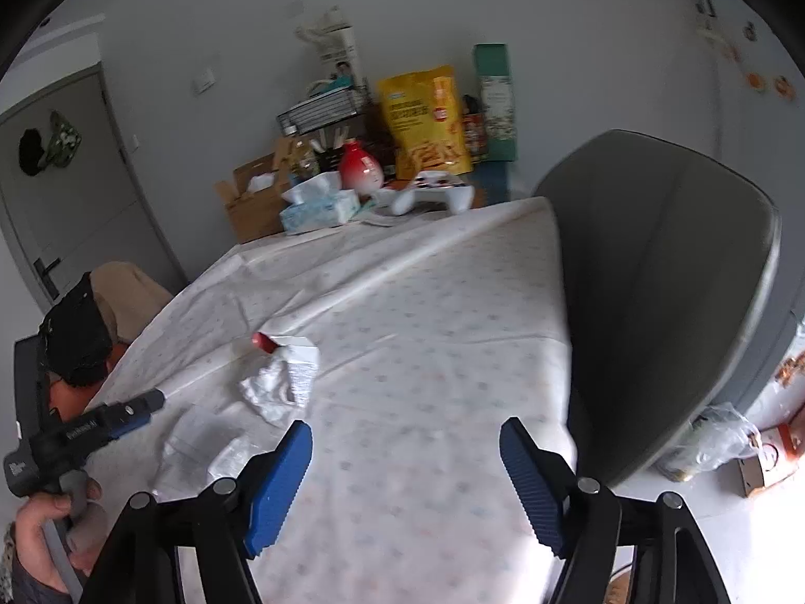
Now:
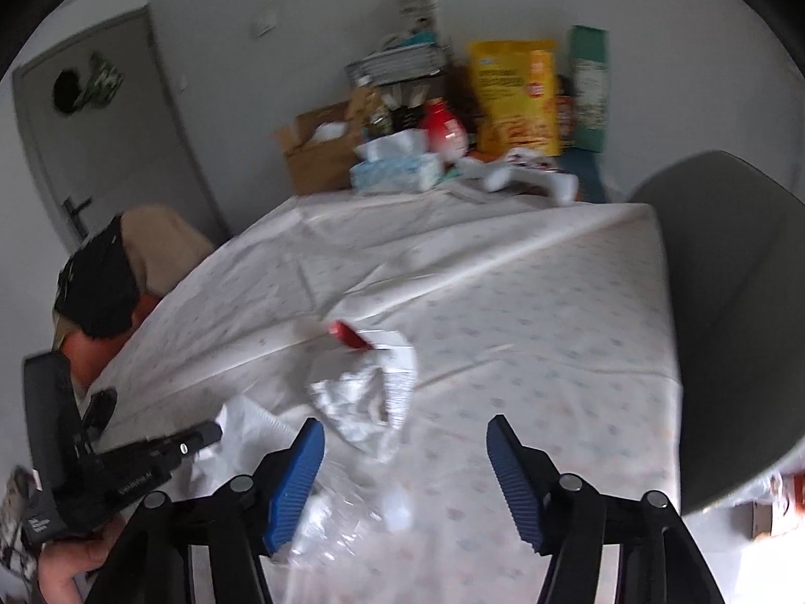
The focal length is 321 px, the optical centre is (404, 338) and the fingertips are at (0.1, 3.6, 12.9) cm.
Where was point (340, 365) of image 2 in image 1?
[261, 366]
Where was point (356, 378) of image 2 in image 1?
[269, 371]
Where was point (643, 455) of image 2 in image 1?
[517, 404]
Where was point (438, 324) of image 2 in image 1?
[340, 328]
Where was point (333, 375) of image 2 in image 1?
[254, 372]
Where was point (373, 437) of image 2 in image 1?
[286, 416]
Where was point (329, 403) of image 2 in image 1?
[254, 394]
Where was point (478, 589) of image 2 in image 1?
[366, 526]
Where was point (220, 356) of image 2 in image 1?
[177, 377]
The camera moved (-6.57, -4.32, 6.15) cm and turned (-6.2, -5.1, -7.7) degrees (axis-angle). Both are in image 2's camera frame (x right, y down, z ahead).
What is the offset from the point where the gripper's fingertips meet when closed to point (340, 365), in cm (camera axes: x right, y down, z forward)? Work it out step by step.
Same point in image 1: (261, 366)
Lens distortion: small
Corrected for the turn = (261, 366) rotated by (6.2, 5.1, 7.7) degrees = (294, 314)
Disparity in y = 314 - 365 = -51 px
Pixels from centre = 314 - 338 = -24 px
Depth = (focal length * move down - pixels from centre * move ahead) / disparity = (321 * (-4.32) - (-24) * 6.15) / (-51) = (-1386.72 - (-147.6)) / (-51) = -1239.12 / (-51) = 24.3 cm
Right of the camera = (x - centre x) * depth / focal length = (340 - 404) * 24.3 / 321 = -4.8 cm
Down from the camera = (y - centre y) * depth / focal length = (365 - 338) * 24.3 / 321 = 2.0 cm
From the fingertips = (right, down, depth) - fingertips = (-4.8, 2.0, 24.3) - (0.1, 3.6, 12.9) = (-4.9, -1.6, 11.4) cm
Between the fingers? no
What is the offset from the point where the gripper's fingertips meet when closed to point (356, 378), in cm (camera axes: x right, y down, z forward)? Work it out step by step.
Same point in image 1: (269, 371)
Lens distortion: small
Corrected for the turn = (269, 371) rotated by (6.2, 5.1, 7.7) degrees = (301, 320)
Disparity in y = 320 - 378 = -58 px
Pixels from centre = 320 - 338 = -18 px
Depth = (focal length * move down - pixels from centre * move ahead) / disparity = (321 * (-4.32) - (-18) * 6.15) / (-58) = (-1386.72 - (-110.7)) / (-58) = -1276.02 / (-58) = 22.0 cm
Right of the camera = (x - centre x) * depth / focal length = (356 - 404) * 22.0 / 321 = -3.3 cm
Down from the camera = (y - centre y) * depth / focal length = (378 - 338) * 22.0 / 321 = 2.7 cm
From the fingertips = (right, down, depth) - fingertips = (-3.3, 2.7, 22.0) - (0.1, 3.6, 12.9) = (-3.4, -0.9, 9.1) cm
Between the fingers? no
